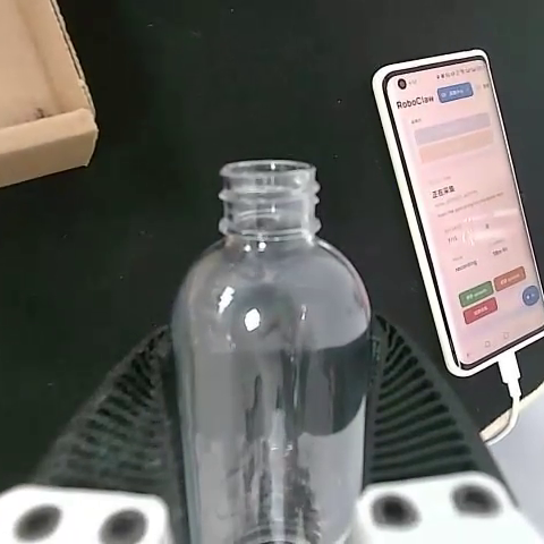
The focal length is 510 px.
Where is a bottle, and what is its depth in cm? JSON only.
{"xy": [271, 337], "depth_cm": 10.8}
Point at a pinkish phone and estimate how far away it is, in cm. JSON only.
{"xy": [438, 104], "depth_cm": 26.4}
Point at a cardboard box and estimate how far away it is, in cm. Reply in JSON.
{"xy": [1, 42], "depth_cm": 18.5}
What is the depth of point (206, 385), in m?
0.111
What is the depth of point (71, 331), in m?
0.199
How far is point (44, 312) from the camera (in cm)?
19.6
